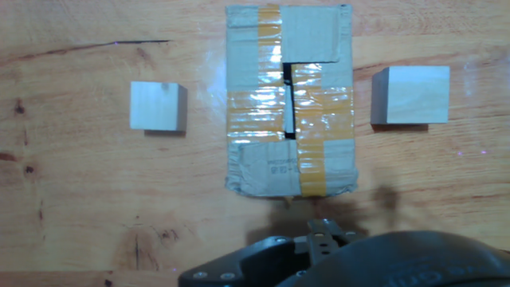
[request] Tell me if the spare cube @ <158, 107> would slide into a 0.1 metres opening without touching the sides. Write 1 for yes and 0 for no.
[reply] 1
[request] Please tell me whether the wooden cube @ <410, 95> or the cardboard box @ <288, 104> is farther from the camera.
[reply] The wooden cube is the farther one.
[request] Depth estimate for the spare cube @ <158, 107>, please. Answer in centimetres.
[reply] The camera is 38.1 centimetres from the spare cube @ <158, 107>.
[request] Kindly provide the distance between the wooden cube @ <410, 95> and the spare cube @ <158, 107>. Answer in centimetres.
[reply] My estimate is 26.0 centimetres.
